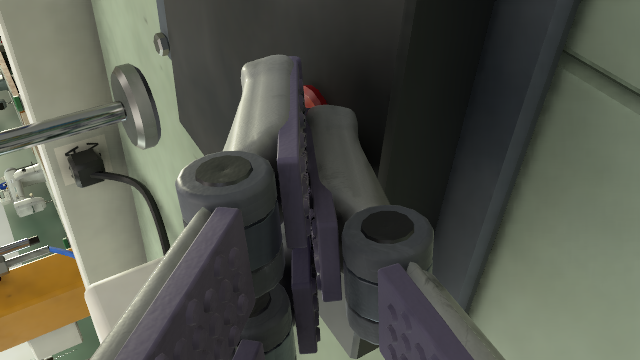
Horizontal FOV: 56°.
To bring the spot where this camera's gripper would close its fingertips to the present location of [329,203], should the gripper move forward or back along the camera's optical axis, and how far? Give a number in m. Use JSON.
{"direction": "back", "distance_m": 0.027}

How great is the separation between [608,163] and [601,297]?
0.105 ft

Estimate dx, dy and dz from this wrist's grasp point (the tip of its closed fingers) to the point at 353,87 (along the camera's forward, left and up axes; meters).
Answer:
(0.002, -0.010, 0.019)

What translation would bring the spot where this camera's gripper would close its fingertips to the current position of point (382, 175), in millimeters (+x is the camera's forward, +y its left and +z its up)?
(5, -17, 0)

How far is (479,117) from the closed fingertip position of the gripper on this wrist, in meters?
0.042

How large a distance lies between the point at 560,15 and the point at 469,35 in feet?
0.060

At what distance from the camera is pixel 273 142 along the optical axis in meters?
0.102

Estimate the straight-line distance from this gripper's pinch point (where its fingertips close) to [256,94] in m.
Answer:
0.024

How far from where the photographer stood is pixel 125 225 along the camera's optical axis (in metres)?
0.703

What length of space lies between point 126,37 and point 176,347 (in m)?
0.425

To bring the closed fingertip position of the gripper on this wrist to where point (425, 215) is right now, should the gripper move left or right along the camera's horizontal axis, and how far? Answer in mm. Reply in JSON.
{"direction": "right", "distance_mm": 31}

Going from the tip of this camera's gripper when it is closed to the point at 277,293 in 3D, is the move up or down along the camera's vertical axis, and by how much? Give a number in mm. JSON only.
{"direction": "down", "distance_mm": 21}

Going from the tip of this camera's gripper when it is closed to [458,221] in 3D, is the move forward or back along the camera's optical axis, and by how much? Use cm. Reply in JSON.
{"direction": "forward", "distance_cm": 2.5}

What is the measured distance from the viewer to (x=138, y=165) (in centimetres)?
58.6

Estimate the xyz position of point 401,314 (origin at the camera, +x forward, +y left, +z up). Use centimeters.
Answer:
(8.3, -1.1, -1.9)

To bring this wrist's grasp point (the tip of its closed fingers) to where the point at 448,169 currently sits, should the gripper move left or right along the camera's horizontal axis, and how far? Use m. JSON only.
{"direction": "right", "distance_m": 0.035}

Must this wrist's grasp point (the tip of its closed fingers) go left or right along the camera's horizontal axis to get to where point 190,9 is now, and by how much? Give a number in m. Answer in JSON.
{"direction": "left", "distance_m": 0.043}

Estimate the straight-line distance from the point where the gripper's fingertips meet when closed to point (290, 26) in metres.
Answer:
0.042

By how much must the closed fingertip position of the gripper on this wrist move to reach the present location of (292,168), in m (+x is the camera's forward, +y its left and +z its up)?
(-0.038, 0.001, 0.000)

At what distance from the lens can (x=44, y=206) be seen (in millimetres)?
4271
